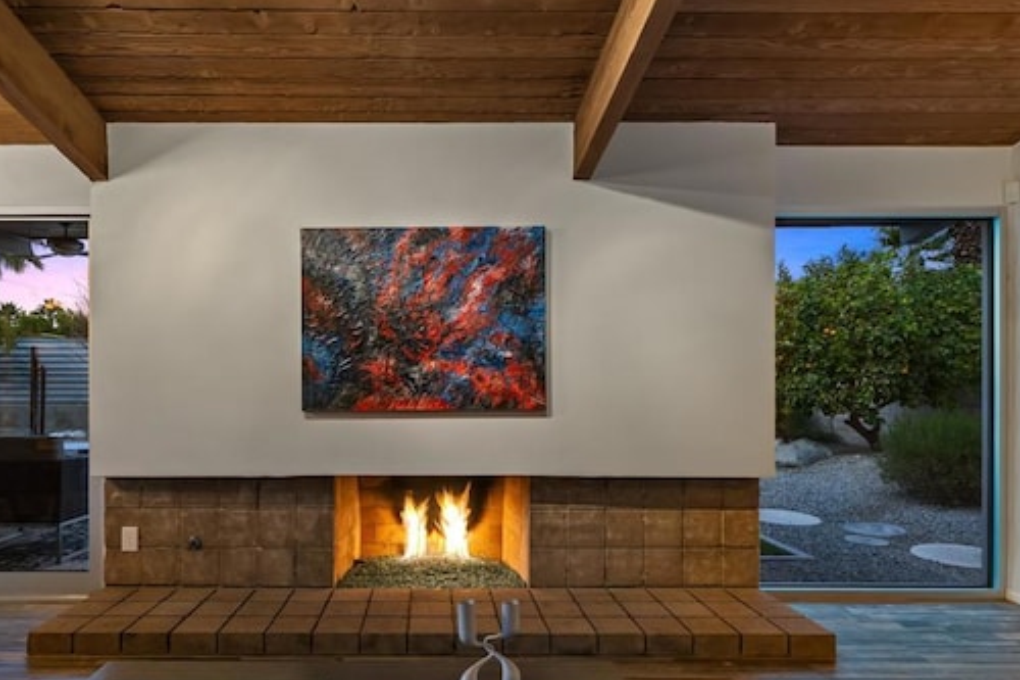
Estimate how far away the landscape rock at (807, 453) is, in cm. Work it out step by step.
Edge pixels: (775, 458), (831, 451)
Real span ~ 30.6 cm
Apparent span = sqrt((831 - 775)**2 + (458 - 451)**2) = 56 px
Focal length ~ 820 px
Depth = focal length * real span / apparent span = 820 * 30.6 / 56 = 448.1 cm
